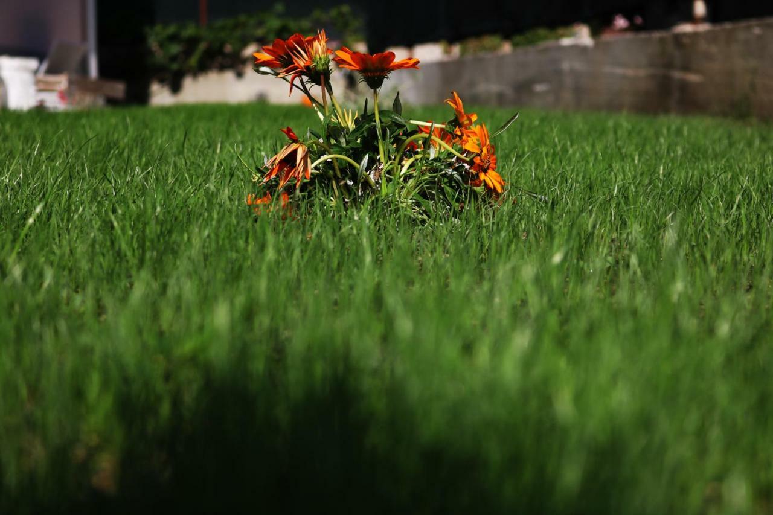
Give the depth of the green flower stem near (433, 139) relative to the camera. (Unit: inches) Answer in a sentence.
Seen from the camera, the green flower stem near (433, 139) lies at a depth of 39.4 in.
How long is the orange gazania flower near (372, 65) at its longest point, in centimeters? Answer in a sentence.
The longest side of the orange gazania flower near (372, 65) is approximately 7.1 cm.
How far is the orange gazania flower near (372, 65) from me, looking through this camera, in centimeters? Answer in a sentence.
Seen from the camera, the orange gazania flower near (372, 65) lies at a depth of 95.3 cm.
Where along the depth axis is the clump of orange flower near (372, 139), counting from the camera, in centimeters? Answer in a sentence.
Seen from the camera, the clump of orange flower near (372, 139) lies at a depth of 102.5 cm.
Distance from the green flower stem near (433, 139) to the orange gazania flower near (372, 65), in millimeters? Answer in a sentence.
The estimated distance from the green flower stem near (433, 139) to the orange gazania flower near (372, 65) is 91 mm.
